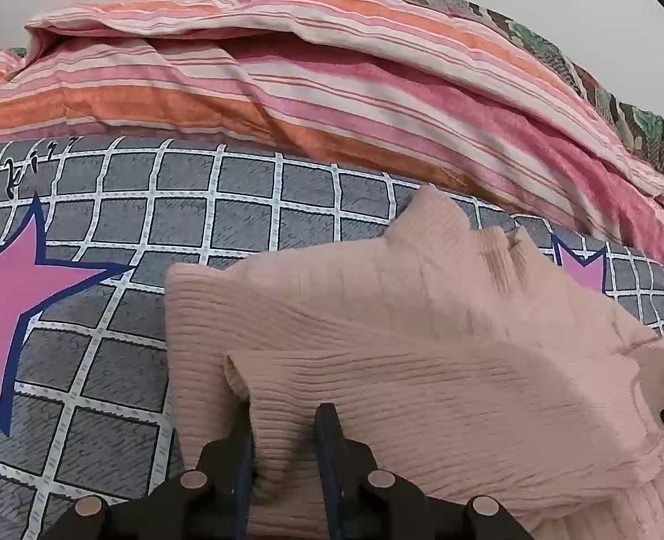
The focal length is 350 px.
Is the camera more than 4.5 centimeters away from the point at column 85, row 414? yes
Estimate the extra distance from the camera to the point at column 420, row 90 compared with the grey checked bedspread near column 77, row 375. 14 centimeters
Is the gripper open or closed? Open
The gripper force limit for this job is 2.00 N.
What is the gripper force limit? The gripper force limit is 2.00 N.
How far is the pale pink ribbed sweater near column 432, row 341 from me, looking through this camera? 16 centimeters
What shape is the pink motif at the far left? A pointed star
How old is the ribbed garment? I can't tell its age from a photo.
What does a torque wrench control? How tightly a fastener is turned
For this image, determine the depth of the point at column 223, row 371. 12 centimeters
